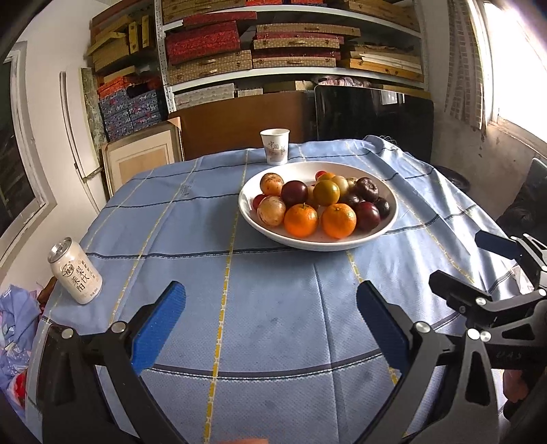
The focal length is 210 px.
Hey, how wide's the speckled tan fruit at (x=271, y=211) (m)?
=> 0.038 m.
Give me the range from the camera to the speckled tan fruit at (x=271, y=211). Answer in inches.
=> 11.3 in.
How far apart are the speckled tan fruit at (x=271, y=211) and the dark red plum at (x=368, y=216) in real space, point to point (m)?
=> 0.134 m.
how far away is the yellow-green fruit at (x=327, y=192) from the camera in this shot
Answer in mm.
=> 278 mm.
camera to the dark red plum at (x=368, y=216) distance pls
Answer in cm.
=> 26.6 cm.
